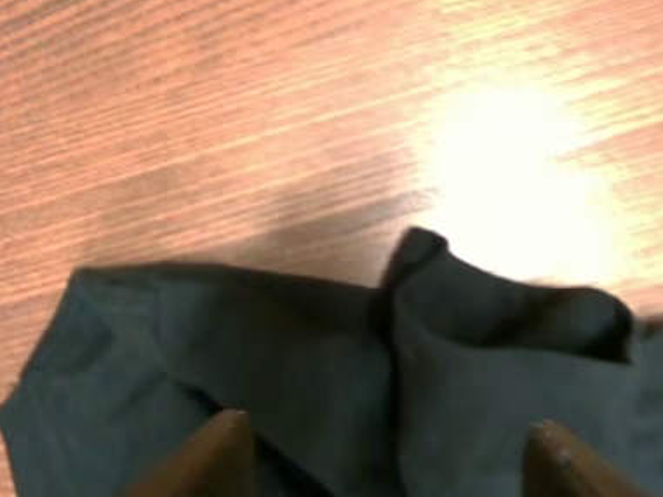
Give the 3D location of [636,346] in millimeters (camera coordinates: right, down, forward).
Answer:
(140, 45, 246)

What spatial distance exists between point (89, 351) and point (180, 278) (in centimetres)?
5.6

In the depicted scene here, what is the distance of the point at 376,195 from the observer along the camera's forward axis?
0.27 meters

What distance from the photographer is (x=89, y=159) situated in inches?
11.02

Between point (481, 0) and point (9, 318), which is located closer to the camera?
point (481, 0)

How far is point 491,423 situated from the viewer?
0.809 feet

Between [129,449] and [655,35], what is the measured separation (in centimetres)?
31.5

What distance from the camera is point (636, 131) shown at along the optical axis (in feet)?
0.82

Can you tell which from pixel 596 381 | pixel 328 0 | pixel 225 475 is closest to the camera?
pixel 225 475

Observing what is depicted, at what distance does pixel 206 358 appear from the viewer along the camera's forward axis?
0.26 metres

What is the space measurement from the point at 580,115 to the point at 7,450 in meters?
0.31

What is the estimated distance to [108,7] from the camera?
280 millimetres

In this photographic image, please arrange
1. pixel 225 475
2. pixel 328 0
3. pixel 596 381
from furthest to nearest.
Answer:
pixel 328 0 → pixel 596 381 → pixel 225 475

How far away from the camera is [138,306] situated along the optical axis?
265 mm

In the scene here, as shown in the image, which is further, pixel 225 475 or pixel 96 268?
pixel 96 268

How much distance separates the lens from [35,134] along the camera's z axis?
11.14 inches

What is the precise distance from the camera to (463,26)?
0.855 ft

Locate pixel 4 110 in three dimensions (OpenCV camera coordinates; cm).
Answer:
(-15.5, -6.6, 28.5)

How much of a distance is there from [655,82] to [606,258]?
87 millimetres

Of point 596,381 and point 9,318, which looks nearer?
point 596,381

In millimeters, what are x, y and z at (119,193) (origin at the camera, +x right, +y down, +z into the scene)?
(-99, -26, 278)

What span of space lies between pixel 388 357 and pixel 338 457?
0.165 feet

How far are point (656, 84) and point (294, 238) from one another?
0.19 meters
